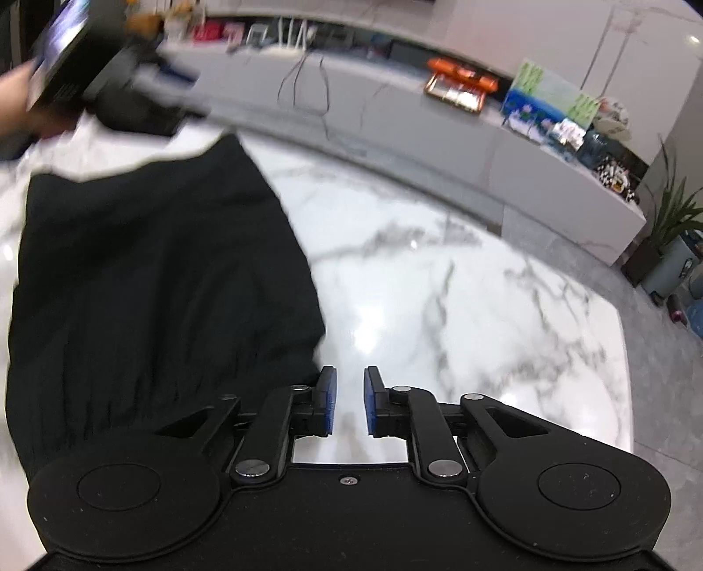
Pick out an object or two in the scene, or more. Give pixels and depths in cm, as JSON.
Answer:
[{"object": "garment", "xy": [154, 286], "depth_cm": 18.4}]

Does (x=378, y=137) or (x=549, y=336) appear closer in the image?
(x=549, y=336)

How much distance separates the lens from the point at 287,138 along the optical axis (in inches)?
48.82

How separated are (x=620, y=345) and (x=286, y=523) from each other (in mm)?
418

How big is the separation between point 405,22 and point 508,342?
1445 millimetres

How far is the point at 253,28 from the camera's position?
1243mm

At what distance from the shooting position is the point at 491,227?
42.93 inches

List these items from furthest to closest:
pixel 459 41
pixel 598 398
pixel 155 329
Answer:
pixel 459 41
pixel 598 398
pixel 155 329

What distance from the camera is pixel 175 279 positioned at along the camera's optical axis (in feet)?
0.63

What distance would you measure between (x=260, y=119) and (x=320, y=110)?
0.957 ft

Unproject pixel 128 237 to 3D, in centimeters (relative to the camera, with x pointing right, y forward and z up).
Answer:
(-17.0, 20.9, 4.6)

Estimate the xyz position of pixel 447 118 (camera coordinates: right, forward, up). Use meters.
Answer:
(0.363, 1.064, 0.665)

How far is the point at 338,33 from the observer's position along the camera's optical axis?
1165 millimetres

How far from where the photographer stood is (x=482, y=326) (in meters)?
0.28

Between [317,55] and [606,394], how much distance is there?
1545 millimetres

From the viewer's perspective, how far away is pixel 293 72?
1158 millimetres

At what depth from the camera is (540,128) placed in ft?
3.48

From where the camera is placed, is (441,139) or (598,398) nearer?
(598,398)
